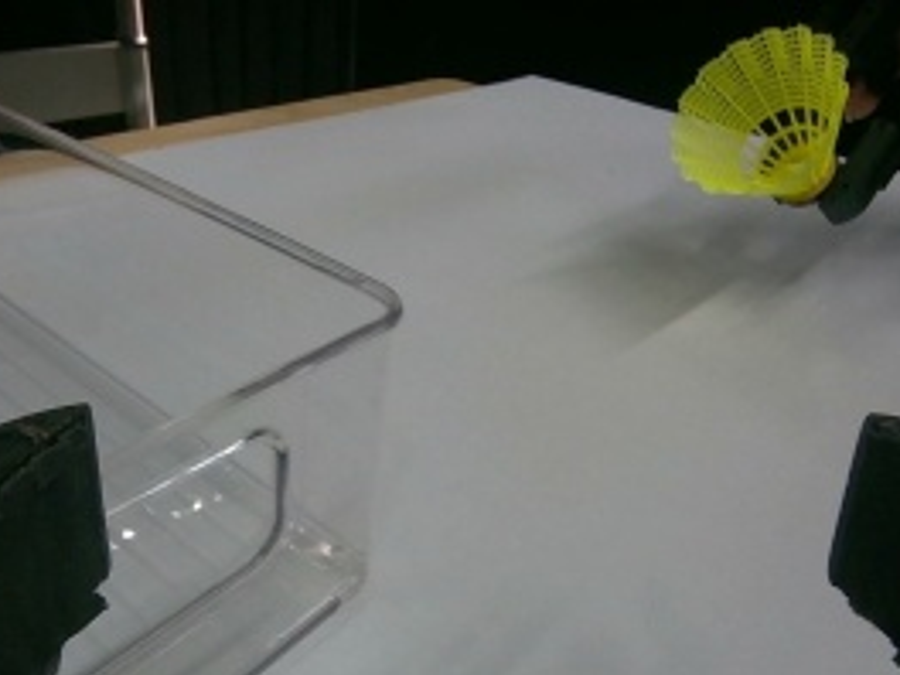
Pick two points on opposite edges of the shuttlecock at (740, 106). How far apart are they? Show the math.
True span ≈ 6.0 cm
Edge pixels: (679, 99), (841, 120)
Span in the image = sqrt((841 - 679)^2 + (120 - 99)^2) = 163 px
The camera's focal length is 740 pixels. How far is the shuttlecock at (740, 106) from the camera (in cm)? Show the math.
Distance from the camera = focal length * true span / span in the image = 740 * 6.0 / 163 = 27.2 cm
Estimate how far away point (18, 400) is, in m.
0.229
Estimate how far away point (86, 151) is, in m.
0.198
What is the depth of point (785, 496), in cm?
23.0
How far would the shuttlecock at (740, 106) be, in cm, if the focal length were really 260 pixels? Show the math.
Distance from the camera = focal length * true span / span in the image = 260 * 6.0 / 163 = 9.6 cm
